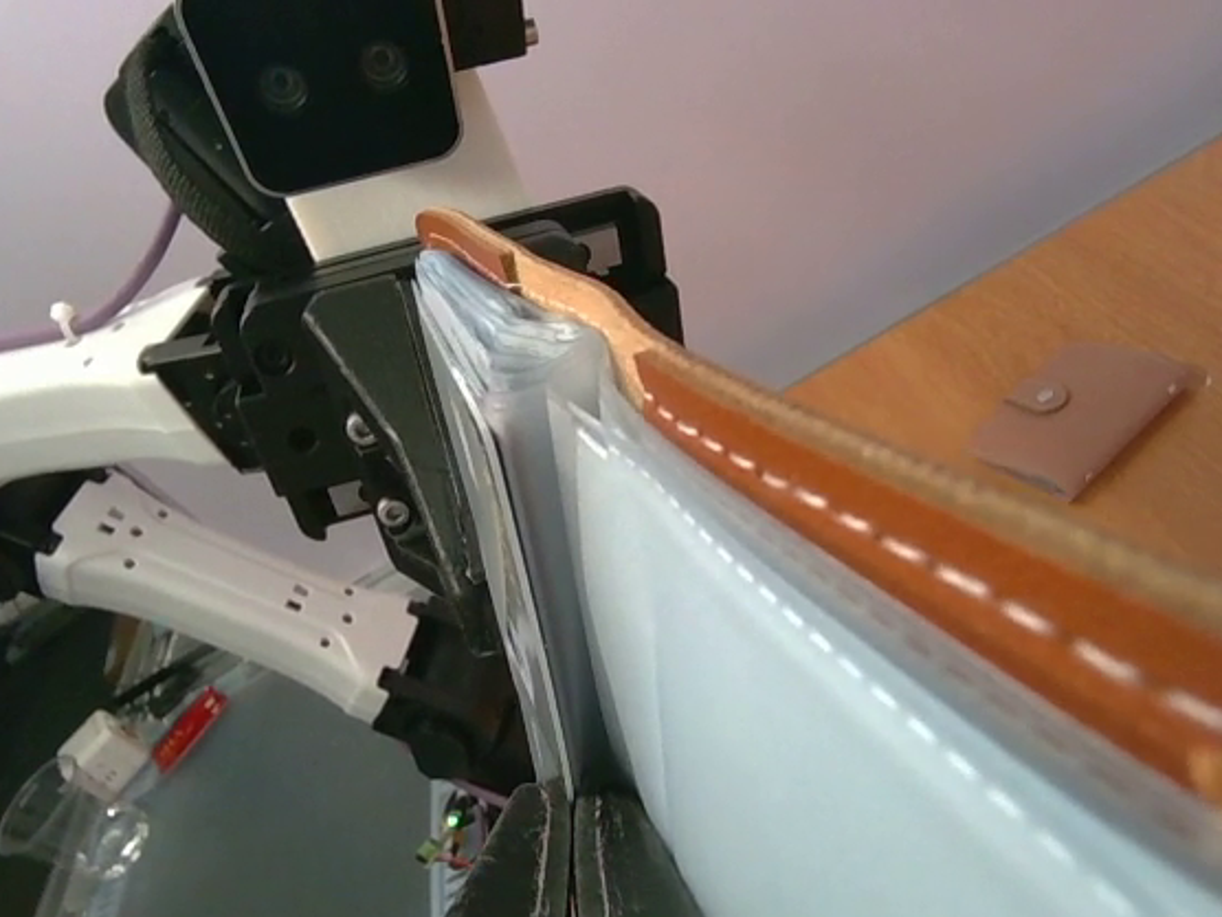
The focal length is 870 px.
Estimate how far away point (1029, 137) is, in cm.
67.3
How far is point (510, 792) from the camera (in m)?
0.532
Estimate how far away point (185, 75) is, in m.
0.222
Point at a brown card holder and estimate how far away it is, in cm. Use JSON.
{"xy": [1080, 412], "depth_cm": 51.2}
